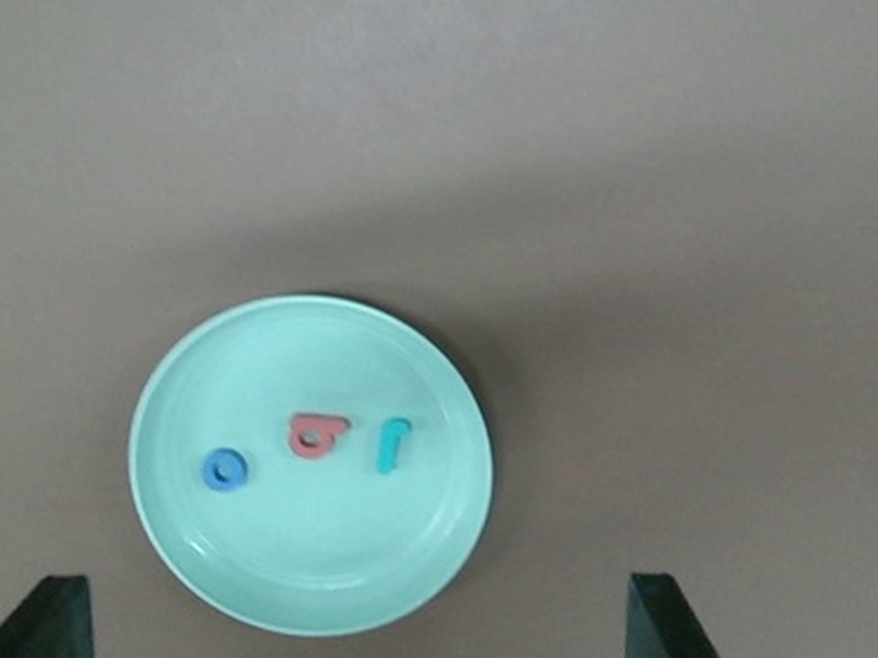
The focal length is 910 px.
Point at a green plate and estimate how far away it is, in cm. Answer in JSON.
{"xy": [310, 528], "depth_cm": 52.6}
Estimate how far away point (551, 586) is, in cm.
53.4
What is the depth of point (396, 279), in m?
0.503
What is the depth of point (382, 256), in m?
0.501
